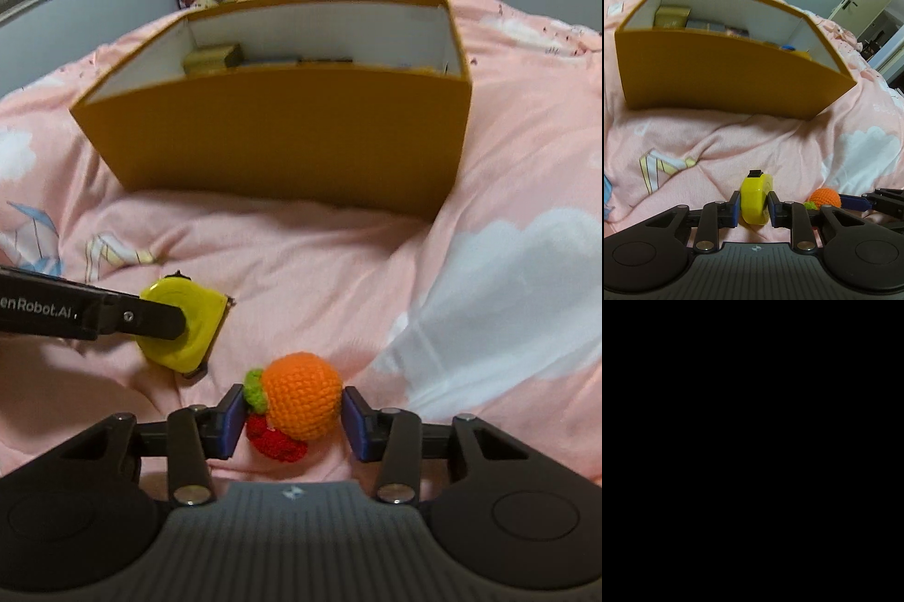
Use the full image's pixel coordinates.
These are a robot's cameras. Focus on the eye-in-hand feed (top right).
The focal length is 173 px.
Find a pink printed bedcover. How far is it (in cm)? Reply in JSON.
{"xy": [778, 143], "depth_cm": 22.8}
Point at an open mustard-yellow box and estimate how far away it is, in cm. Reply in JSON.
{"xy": [732, 76], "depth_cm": 16.6}
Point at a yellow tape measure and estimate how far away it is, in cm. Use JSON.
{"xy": [755, 203], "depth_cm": 14.0}
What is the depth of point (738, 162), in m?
0.19
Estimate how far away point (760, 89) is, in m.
0.20
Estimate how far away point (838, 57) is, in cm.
22.2
